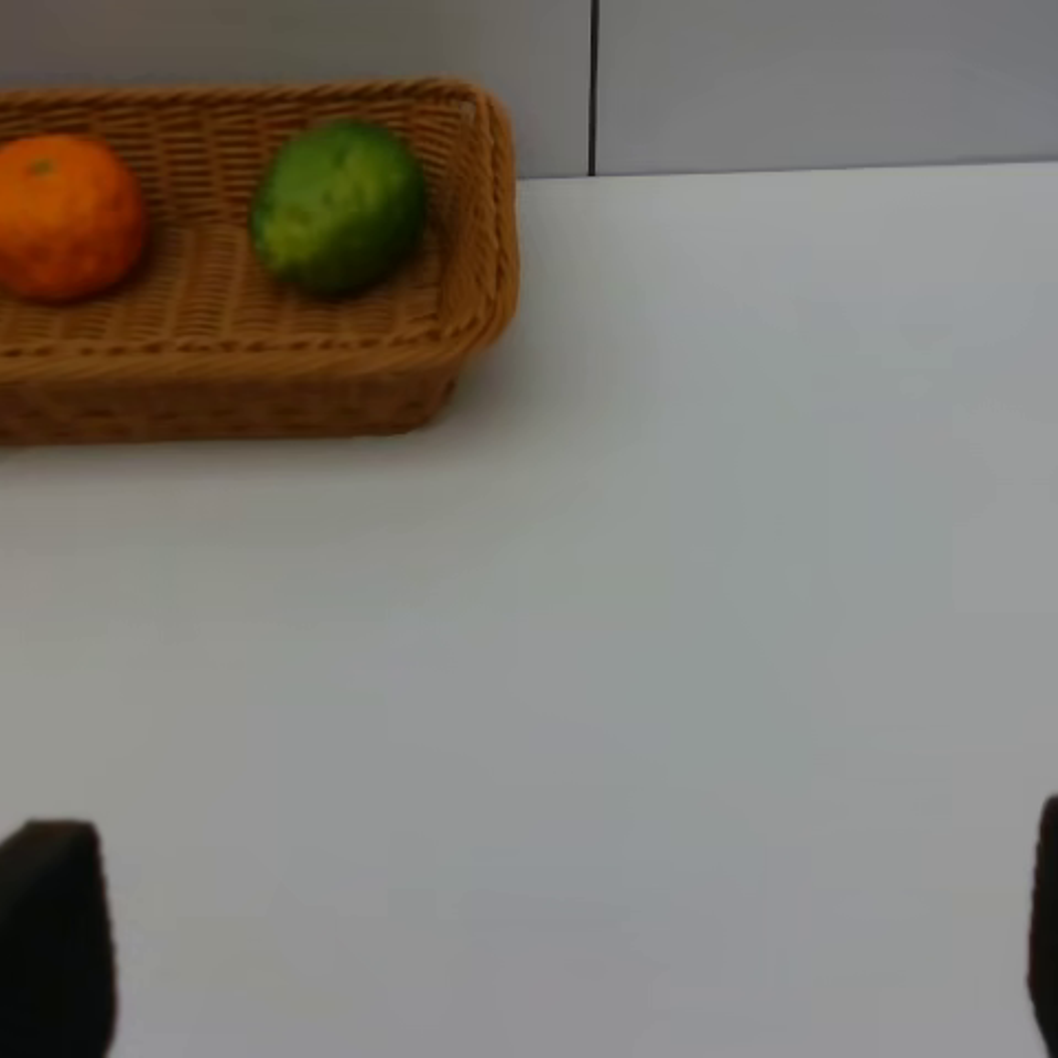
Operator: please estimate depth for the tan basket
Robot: 0.491 m
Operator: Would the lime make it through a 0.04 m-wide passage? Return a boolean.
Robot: false
